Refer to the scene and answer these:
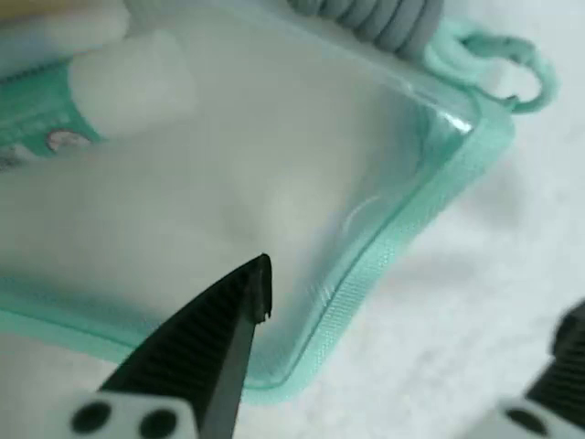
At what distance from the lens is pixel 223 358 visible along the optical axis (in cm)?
9.3

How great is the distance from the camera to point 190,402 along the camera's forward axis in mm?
80

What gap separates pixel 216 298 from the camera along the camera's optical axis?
11.2 cm

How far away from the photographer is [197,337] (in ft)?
0.321

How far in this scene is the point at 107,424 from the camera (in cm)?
7.0

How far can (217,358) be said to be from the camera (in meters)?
0.093

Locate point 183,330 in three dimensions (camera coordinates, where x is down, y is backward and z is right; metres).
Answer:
(0.027, -0.099, -0.029)

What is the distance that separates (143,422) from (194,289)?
11.8 centimetres

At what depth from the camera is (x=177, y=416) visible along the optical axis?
0.243 feet

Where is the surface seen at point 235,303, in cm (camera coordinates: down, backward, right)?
(2.3, -11.2, -1.8)

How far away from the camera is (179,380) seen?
3.36 inches

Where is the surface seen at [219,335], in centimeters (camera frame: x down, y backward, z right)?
(2.8, -10.0, -2.0)

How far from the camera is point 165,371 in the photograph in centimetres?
8.7
